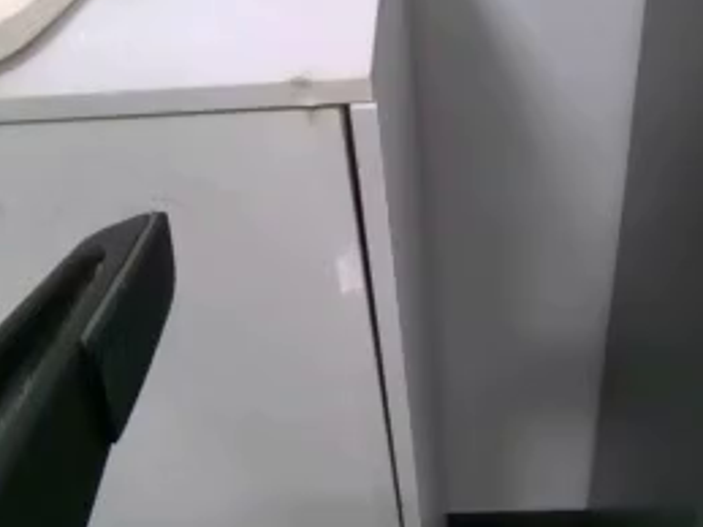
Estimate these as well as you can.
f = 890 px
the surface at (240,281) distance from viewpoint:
46 cm.
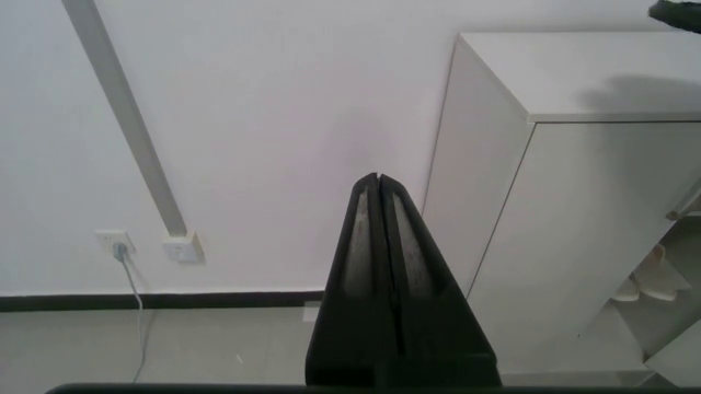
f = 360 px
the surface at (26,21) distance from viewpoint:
58 cm.
